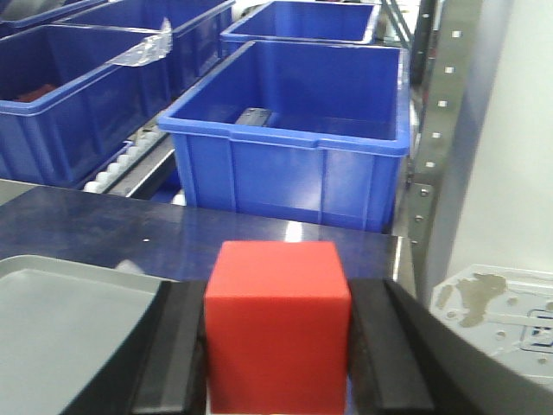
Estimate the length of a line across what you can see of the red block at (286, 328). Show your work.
Actual size ≈ 3.3 cm
Endpoints: (205, 328), (348, 328)
Apparent size = 348 - 205 = 143 px
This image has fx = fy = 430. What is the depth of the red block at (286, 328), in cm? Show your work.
Depth = focal length · actual size / apparent size = 430 · 3.3 / 143 = 9.9 cm
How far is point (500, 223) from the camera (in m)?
0.800
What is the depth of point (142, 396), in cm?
7.4
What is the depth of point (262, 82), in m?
1.012
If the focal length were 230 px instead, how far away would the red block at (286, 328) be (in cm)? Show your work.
Depth = focal length · actual size / apparent size = 230 · 3.3 / 143 = 5.3 cm
